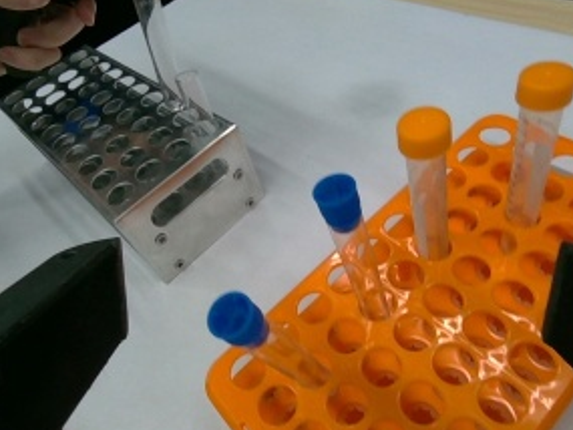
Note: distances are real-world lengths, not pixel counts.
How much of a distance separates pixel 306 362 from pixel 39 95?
350 millimetres

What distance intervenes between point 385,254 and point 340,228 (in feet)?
0.260

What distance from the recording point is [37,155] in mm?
462

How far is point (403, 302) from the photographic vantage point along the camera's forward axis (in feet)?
0.700

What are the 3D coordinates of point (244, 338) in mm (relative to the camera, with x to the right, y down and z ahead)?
(-13, 39, 139)

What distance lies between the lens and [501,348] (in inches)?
7.45

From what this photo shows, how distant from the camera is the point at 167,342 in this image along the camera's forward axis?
286 mm

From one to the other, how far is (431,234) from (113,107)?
0.268 meters

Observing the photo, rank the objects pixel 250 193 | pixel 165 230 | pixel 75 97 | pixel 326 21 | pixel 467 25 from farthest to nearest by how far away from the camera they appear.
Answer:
1. pixel 326 21
2. pixel 467 25
3. pixel 75 97
4. pixel 250 193
5. pixel 165 230

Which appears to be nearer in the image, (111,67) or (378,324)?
(378,324)

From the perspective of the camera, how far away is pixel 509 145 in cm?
26.1

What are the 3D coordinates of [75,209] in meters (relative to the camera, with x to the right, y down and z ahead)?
(-0.189, -0.004, 0.392)

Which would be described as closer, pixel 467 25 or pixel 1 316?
pixel 1 316

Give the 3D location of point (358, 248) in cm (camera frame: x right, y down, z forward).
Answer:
(2.9, 1.4, 17.7)

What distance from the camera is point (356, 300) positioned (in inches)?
8.64

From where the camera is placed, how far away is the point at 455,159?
10.36 inches

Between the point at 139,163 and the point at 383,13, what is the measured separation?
342 millimetres

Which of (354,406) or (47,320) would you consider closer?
(47,320)

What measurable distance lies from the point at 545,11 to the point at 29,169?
22.17 inches

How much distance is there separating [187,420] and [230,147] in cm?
17.3

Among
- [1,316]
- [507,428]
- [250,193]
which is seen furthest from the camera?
[250,193]

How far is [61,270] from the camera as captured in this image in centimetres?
7.7

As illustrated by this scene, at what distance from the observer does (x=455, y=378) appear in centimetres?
19.2
